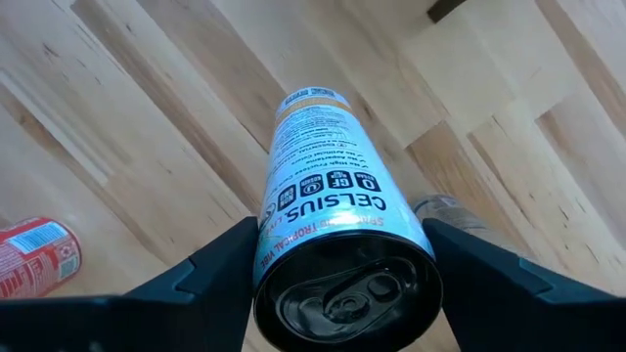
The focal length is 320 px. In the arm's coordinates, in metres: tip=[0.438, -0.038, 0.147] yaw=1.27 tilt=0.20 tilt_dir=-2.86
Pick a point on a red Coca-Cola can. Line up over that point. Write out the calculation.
Red Coca-Cola can: at (40, 248)
Spot straight below the gripper: (349, 230)
Offset right in the image ≈ -0.243 m
Offset up in the image ≈ -0.064 m
Image right, in the arm's axes = (cos(yaw), sin(yaw)) = (cos(1.27), sin(1.27)) = (0.296, 0.955)
Image up, in the arm's axes = (-sin(yaw), cos(yaw)) = (-0.955, 0.296)
Move = offset right × image right + offset up × image up = -0.243 × (0.296, 0.955) + (-0.064) × (-0.955, 0.296) = (-0.011, -0.251) m
Goal = tip + move = (0.438, -0.038) + (-0.011, -0.251) = (0.427, -0.289) m
Distance to move = √((-0.011)² + (-0.251)²) = 0.251 m
Lined up before the move (within 0.02 m)? 0.251 ≥ 0.02, so no
